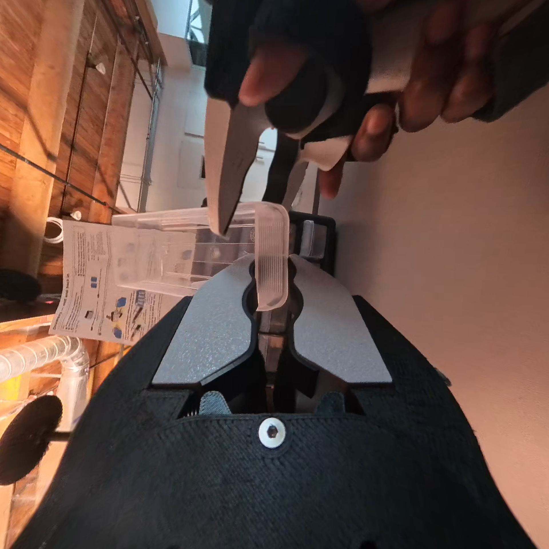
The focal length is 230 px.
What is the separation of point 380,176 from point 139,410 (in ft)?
0.98

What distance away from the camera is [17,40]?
2.40 meters

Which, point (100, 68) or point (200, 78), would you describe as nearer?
point (100, 68)

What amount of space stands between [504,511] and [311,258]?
32.7 cm

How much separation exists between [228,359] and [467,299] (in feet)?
0.51

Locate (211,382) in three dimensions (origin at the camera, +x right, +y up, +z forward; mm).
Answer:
(-17, -30, 63)

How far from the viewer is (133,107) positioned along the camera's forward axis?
177.10 inches

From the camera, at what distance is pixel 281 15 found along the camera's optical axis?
0.241ft

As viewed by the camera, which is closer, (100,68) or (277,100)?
(277,100)

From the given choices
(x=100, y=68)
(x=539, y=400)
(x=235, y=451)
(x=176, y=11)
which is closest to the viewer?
(x=235, y=451)

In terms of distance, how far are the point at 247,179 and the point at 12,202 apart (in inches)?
136.45

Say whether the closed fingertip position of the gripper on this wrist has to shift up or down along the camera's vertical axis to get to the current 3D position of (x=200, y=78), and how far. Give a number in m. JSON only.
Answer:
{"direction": "up", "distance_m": 4.049}

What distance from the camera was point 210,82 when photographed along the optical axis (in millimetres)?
88

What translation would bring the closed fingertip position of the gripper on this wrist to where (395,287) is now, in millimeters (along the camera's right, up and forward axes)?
(114, -22, 71)

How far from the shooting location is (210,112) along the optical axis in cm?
9.3

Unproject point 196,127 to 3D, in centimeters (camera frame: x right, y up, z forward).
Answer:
(-161.2, 302.8, 473.1)

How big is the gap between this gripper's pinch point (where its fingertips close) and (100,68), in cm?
500.2

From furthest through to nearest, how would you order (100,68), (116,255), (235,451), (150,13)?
(150,13)
(100,68)
(116,255)
(235,451)

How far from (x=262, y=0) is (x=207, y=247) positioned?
0.12m

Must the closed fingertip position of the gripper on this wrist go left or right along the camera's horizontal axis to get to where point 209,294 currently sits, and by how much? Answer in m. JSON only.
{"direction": "left", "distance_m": 0.026}

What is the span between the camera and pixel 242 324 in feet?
0.27

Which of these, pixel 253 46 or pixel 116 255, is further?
pixel 116 255

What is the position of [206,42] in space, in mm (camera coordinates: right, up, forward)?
(-1277, 4344, 4312)

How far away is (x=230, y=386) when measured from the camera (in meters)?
0.07

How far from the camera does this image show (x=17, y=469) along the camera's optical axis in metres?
1.20

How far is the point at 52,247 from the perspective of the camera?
316.3 centimetres

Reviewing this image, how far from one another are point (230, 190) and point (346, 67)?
0.06 meters
